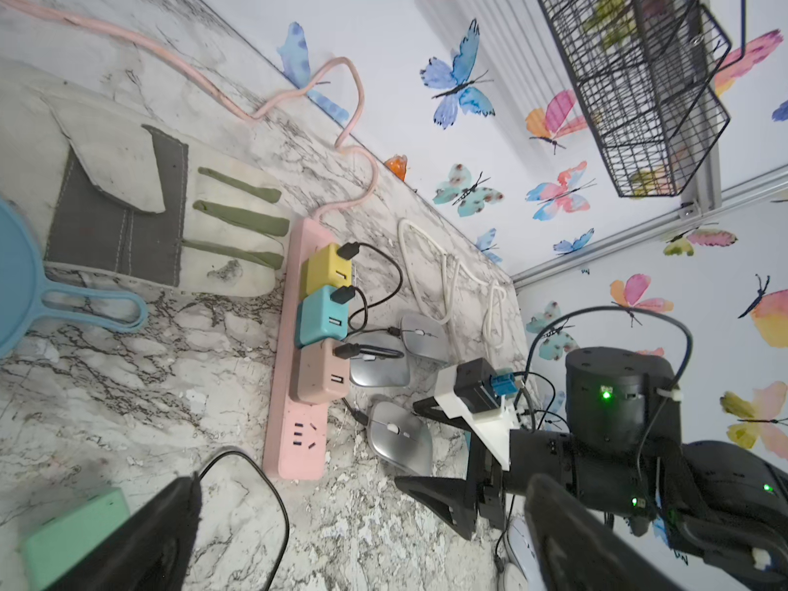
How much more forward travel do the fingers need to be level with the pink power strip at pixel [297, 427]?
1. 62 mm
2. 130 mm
2. 130 mm

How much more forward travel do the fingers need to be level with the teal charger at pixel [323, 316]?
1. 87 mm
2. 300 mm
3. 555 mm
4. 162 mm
4. 162 mm

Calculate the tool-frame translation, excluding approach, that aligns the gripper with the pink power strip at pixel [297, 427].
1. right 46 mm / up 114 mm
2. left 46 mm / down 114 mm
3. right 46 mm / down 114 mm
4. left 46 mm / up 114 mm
2. left 46 mm / down 114 mm

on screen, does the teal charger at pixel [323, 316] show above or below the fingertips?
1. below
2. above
2. above

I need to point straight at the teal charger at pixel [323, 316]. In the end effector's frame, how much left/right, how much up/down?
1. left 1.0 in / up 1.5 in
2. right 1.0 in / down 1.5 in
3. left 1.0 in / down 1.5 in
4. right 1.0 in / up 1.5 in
3. left 1.0 in / down 1.5 in

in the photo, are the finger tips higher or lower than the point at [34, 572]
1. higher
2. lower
1. higher

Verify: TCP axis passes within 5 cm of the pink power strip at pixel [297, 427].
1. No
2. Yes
1. No

